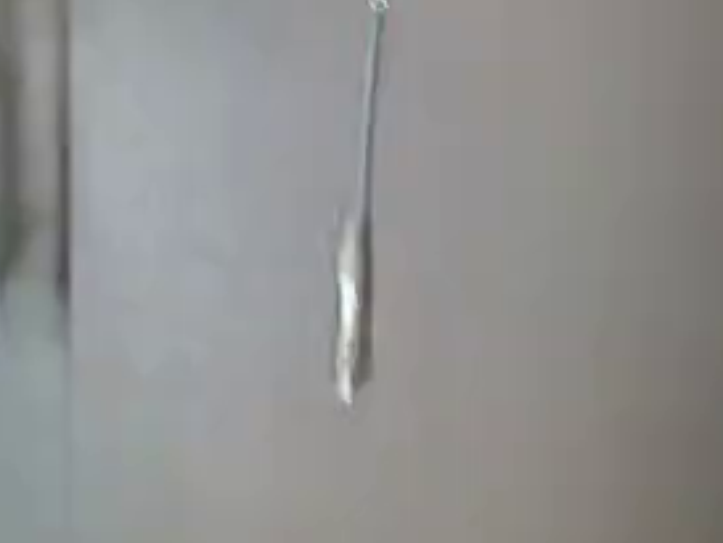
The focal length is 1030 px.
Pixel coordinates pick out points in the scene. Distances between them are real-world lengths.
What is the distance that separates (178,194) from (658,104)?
23.9 centimetres

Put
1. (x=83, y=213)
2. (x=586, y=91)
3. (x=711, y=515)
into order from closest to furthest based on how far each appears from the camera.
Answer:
(x=586, y=91) → (x=711, y=515) → (x=83, y=213)

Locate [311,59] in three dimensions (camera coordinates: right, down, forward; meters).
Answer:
(-0.022, -0.099, 0.486)

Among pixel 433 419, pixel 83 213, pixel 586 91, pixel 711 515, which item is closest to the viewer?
pixel 586 91

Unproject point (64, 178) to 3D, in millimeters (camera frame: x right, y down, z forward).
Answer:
(-146, -47, 547)

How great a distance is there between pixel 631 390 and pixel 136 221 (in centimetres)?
26.0

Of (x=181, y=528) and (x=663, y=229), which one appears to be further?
(x=181, y=528)

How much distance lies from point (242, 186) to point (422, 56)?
0.112 meters

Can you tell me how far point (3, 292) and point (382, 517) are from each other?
23.1 cm

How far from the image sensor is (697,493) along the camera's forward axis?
18.72 inches

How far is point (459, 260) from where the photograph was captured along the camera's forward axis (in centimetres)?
48.7

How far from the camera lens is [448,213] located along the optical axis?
0.482m

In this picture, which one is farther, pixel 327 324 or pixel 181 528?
pixel 181 528

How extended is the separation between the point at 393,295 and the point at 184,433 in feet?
0.468

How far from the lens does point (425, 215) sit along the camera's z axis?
0.486 m

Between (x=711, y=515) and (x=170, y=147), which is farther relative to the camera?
(x=170, y=147)

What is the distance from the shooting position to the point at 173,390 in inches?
22.03

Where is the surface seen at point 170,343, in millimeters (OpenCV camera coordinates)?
(-95, 36, 552)

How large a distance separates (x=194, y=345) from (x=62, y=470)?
0.114 meters

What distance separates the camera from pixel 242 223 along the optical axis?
0.520 meters

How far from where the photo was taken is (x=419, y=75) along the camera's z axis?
18.49 inches

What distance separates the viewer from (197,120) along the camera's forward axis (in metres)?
0.514

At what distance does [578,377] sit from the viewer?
0.481 m
